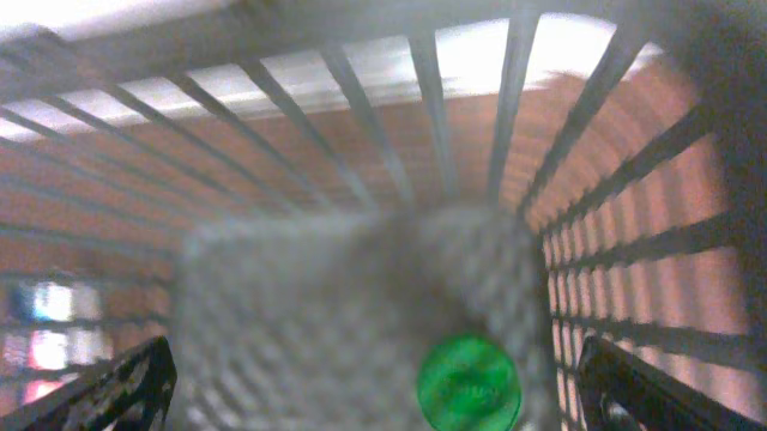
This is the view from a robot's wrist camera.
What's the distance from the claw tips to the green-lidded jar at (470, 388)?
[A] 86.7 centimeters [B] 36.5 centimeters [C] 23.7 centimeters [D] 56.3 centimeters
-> [C]
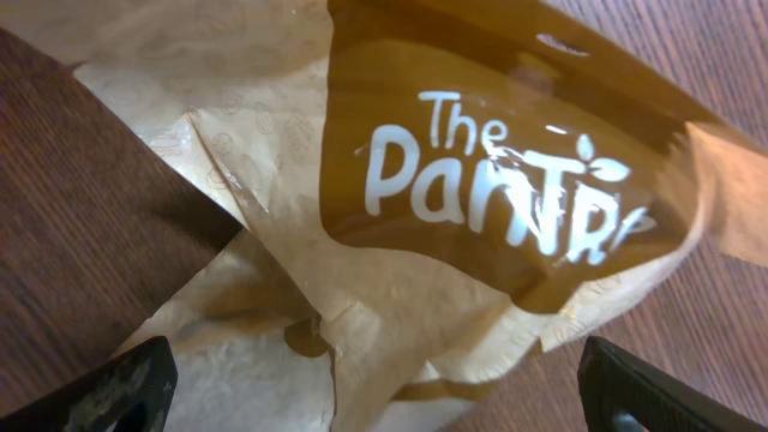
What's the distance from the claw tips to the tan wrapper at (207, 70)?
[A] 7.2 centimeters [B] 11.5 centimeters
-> [A]
